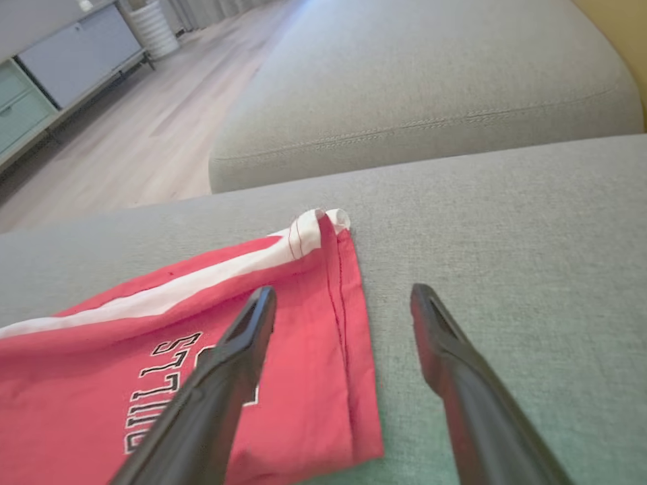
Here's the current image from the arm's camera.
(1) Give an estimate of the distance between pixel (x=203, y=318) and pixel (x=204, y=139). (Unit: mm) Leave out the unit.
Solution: 1455
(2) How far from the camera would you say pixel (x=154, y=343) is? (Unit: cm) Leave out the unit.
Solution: 17.9
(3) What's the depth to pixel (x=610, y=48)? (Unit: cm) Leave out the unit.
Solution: 36.7
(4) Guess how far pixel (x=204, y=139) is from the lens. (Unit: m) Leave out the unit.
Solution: 1.483
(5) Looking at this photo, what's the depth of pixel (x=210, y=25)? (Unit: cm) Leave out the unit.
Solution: 335.3
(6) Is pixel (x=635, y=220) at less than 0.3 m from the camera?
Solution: Yes
